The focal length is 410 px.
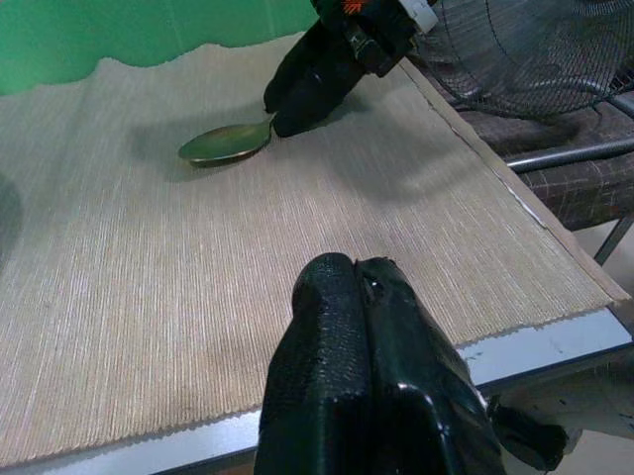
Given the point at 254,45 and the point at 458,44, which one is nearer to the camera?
the point at 254,45

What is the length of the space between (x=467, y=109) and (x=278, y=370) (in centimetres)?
66.4

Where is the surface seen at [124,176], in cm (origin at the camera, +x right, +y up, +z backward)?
(-11.8, 3.7, -24.3)

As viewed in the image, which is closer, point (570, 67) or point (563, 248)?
point (563, 248)

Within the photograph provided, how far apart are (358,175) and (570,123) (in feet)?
1.96

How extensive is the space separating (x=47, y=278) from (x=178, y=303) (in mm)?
73

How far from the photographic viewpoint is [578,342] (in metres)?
0.15

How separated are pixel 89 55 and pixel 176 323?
0.27 meters

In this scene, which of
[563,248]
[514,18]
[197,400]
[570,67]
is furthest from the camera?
[570,67]

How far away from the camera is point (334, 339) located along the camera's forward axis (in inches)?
2.48

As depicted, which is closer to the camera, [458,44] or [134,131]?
[134,131]

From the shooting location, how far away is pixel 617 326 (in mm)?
152

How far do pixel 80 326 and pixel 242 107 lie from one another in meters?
0.17

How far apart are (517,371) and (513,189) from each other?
9.5 cm

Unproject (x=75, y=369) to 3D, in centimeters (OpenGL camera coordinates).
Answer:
(-9.9, -5.3, -16.2)

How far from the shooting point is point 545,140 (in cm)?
63.5

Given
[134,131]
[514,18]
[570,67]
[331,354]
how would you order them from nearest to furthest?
1. [331,354]
2. [134,131]
3. [514,18]
4. [570,67]

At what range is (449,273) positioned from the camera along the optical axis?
174 millimetres

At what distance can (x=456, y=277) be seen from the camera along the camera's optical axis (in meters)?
0.17

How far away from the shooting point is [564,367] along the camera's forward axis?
14.6 centimetres

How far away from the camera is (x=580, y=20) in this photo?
496mm

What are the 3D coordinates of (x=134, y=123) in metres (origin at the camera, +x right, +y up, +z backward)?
(-0.131, 0.081, -0.283)

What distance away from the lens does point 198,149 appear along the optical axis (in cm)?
24.5
